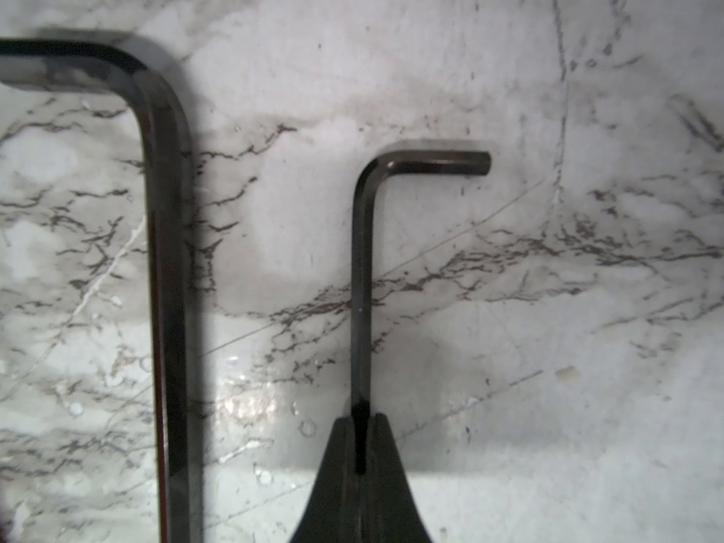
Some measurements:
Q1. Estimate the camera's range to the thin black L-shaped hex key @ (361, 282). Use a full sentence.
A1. From where the picture was taken, the thin black L-shaped hex key @ (361, 282) is about 85 millimeters away.

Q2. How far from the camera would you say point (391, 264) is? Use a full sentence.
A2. Along the camera's viewing axis, point (391, 264) is 87 millimeters out.

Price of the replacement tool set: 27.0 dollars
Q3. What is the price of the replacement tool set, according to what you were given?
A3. 27.0 dollars

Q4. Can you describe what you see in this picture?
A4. Two dark L-shaped hex keys, one thicker than the other, lie on a white marble-patterned surface, with dark gripper tips at the bottom by the thinner one.

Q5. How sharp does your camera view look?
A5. Slightly soft and a bit grainy

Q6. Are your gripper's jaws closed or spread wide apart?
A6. They are closed or nearly closed, with the tips together.

